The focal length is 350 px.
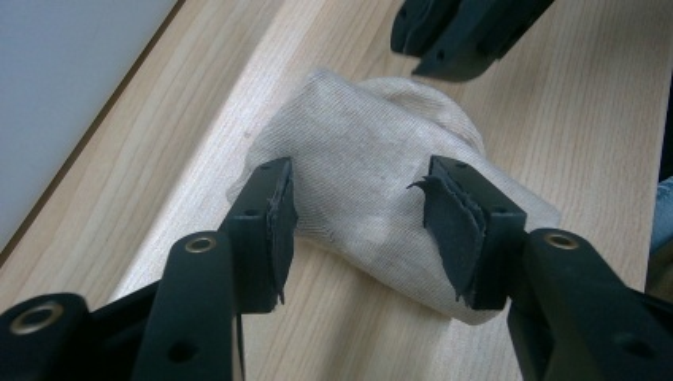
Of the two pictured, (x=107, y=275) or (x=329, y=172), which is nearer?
(x=329, y=172)

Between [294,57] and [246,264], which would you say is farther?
[294,57]

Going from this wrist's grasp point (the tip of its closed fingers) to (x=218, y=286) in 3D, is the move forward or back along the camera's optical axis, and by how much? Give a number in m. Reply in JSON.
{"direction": "back", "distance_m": 0.048}

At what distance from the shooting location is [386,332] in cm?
11.8

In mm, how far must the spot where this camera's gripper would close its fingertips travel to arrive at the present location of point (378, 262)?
29

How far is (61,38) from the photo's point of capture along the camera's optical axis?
0.12 meters

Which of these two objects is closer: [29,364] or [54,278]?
[29,364]

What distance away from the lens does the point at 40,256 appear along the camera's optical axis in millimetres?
128

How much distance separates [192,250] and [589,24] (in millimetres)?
192

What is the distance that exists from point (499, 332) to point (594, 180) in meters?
0.07

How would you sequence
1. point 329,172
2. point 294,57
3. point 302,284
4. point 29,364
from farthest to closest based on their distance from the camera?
point 294,57
point 302,284
point 329,172
point 29,364

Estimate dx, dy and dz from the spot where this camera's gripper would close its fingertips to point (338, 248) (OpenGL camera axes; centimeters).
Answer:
(-0.4, -2.3, -0.3)

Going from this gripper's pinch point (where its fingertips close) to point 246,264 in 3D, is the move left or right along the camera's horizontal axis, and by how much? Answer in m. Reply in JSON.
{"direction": "left", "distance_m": 0.024}

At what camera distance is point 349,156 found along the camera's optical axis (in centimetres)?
10.2

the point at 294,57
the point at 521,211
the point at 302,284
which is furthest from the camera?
the point at 294,57

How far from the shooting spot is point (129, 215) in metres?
0.13

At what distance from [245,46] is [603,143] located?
6.25 inches

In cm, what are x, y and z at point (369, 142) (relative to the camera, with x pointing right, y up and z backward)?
(1.0, 1.5, -10.3)

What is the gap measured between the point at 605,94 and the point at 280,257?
154 mm

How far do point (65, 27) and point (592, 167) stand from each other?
0.653ft

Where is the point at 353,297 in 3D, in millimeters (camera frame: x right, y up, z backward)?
(6, -38, -122)

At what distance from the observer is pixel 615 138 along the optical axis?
0.458 feet

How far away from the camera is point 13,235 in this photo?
0.414ft

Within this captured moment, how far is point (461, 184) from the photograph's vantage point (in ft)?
0.27

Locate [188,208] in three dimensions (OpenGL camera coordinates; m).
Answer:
(-0.058, -0.007, -0.133)

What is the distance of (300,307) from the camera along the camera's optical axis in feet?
0.40

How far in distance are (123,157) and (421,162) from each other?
120 millimetres
